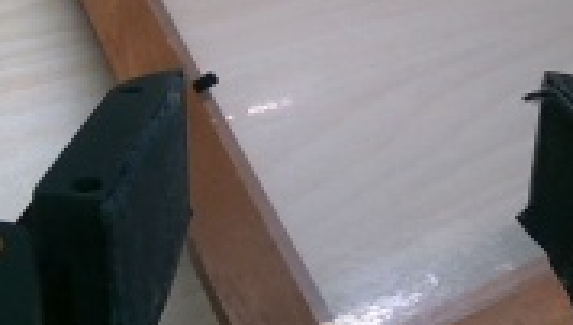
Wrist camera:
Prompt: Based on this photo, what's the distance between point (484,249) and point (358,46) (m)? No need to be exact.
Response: 0.08 m

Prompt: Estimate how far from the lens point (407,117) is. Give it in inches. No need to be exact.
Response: 9 in

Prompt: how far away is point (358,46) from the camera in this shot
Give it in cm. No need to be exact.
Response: 24 cm

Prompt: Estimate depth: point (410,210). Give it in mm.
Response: 216 mm

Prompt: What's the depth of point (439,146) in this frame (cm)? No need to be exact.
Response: 23 cm

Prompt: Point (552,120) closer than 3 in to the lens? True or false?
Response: False

